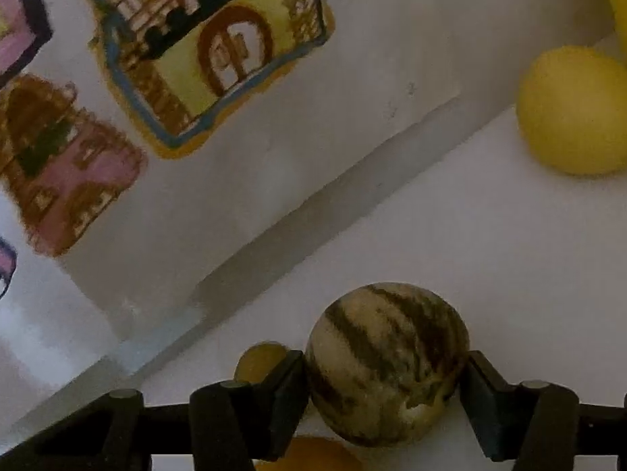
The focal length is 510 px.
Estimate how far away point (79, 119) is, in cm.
13.7
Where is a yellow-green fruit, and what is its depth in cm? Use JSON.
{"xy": [582, 111], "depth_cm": 18.4}
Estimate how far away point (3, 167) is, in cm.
12.6
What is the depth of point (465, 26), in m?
0.214
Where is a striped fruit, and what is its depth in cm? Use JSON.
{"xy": [387, 349], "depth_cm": 11.8}
